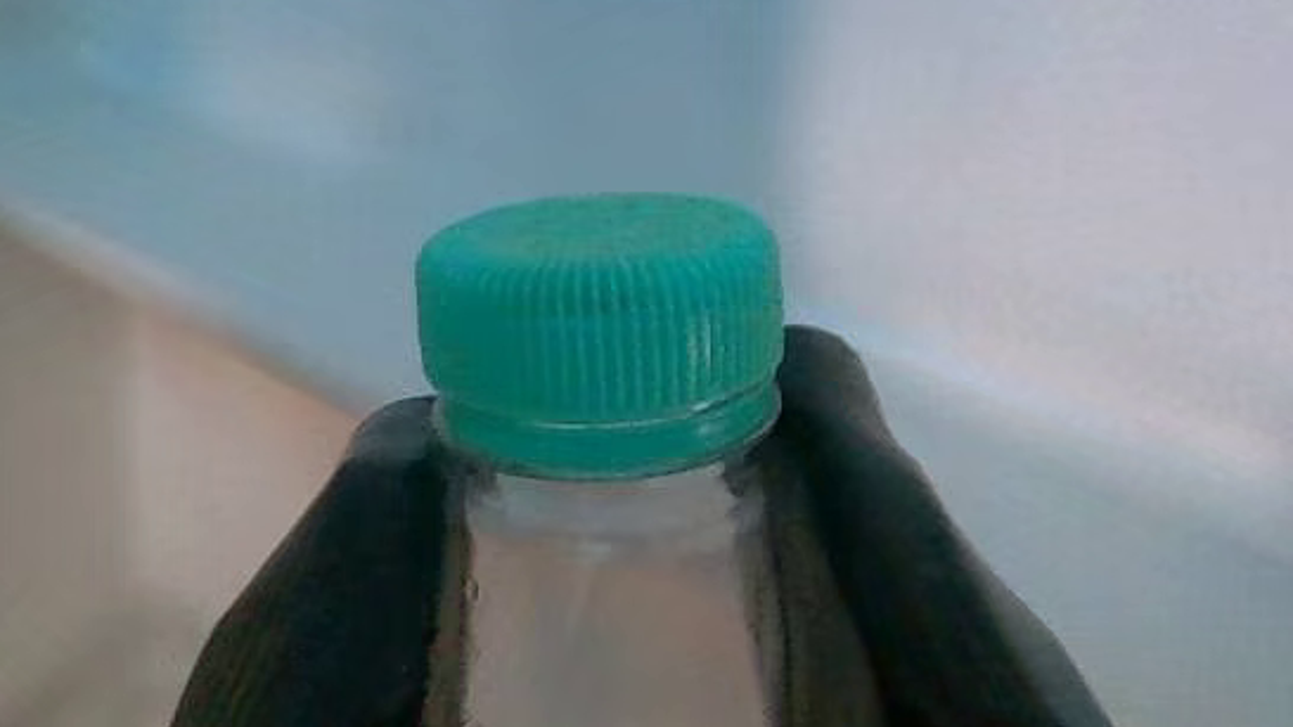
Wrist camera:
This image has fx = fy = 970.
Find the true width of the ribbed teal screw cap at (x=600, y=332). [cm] My estimate is 2.9 cm.
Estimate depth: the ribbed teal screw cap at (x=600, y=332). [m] About 0.070 m.
